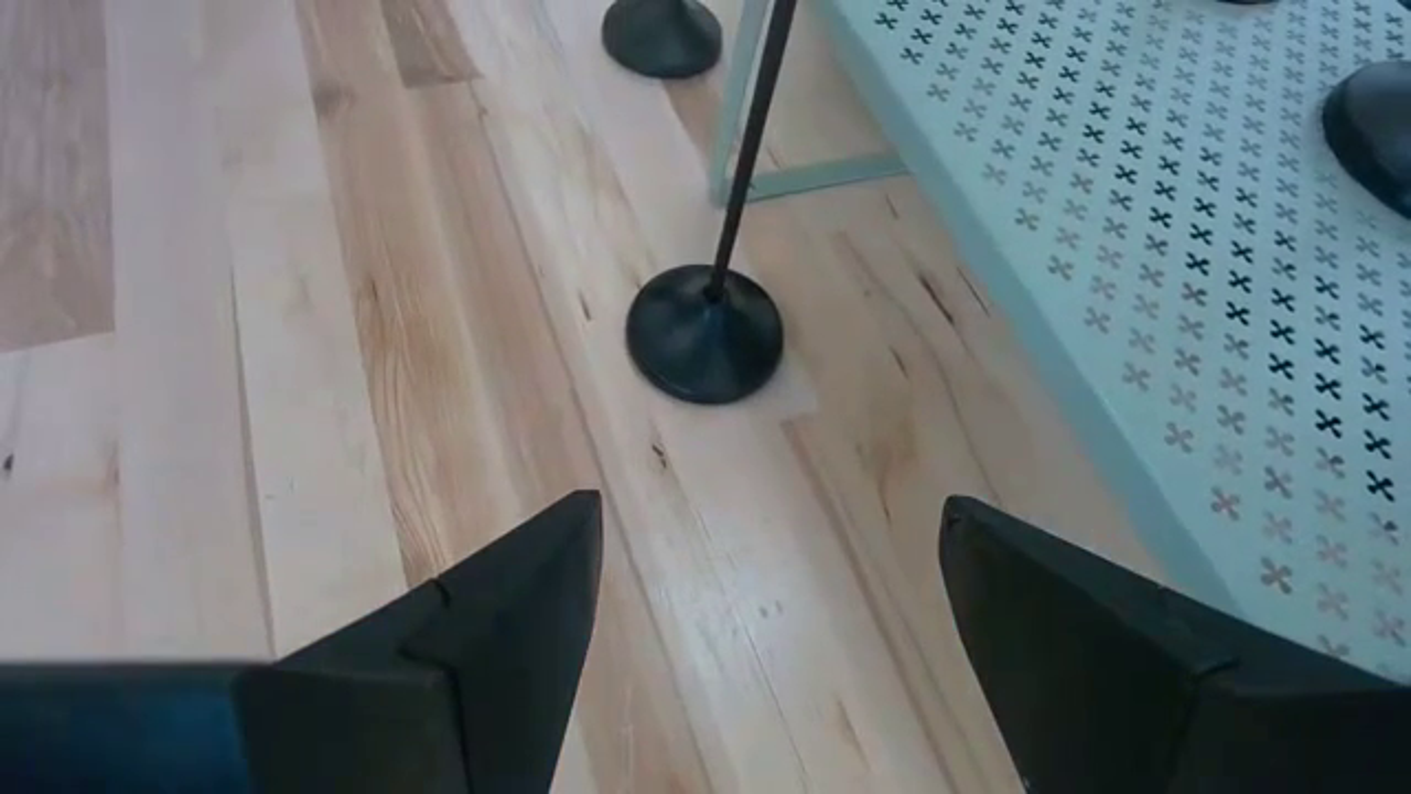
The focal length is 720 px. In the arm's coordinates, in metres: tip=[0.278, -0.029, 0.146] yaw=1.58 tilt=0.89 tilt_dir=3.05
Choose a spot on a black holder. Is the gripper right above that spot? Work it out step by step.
Black holder: at (664, 36)
Going straight down, the gripper lands at: (680, 683)
Offset right in the image ≈ -0.017 m
Offset up in the image ≈ 0.325 m
Image right, in the arm's axes = (cos(yaw), sin(yaw)) = (cos(1.58), sin(1.58)) = (-0.009, 1.000)
Image up, in the arm's axes = (-sin(yaw), cos(yaw)) = (-1.000, -0.009)
Move = offset right · image right + offset up · image up = -0.017 · (-0.009, 1.000) + 0.325 · (-1.000, -0.009) = (-0.325, -0.020) m
Goal = tip + move = (0.278, -0.029) + (-0.325, -0.020) = (-0.047, -0.049) m
Length of the move = √((-0.325)² + (-0.020)²) = 0.326 m
Lined up (within 0.02 m)? 0.326 ≥ 0.02, so no
